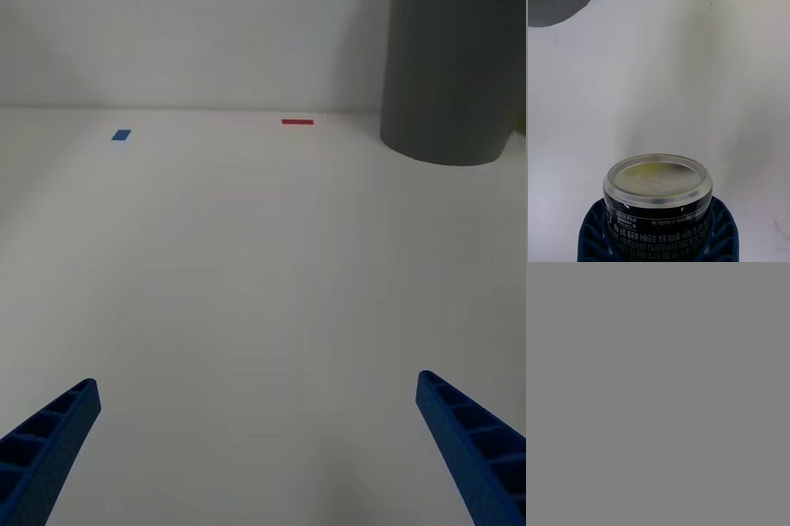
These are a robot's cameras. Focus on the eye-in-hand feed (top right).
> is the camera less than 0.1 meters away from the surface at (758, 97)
Nope
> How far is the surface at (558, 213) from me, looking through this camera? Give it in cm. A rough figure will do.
~21 centimeters
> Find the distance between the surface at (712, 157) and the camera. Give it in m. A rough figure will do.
~0.18 meters
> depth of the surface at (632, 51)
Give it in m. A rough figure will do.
~0.19 meters
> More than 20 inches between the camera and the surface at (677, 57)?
Nope
